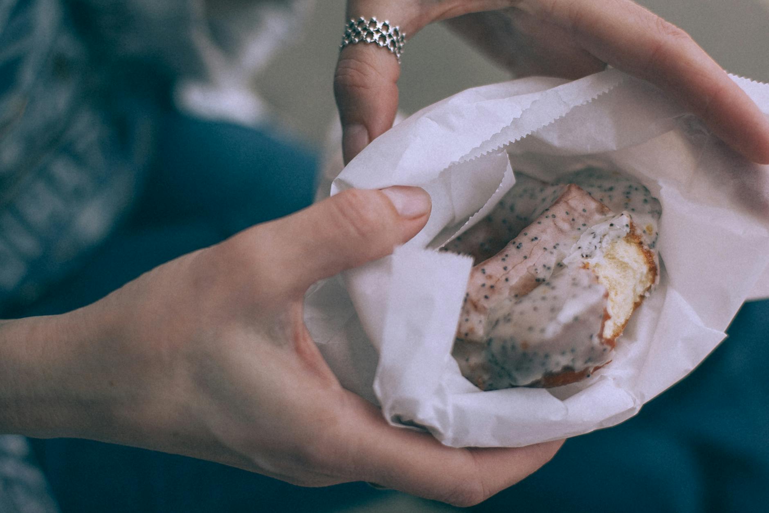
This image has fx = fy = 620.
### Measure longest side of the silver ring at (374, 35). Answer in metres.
0.022 metres.

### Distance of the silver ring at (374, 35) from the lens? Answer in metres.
0.220 metres.

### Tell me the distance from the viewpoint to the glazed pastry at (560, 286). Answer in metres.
0.171 metres.

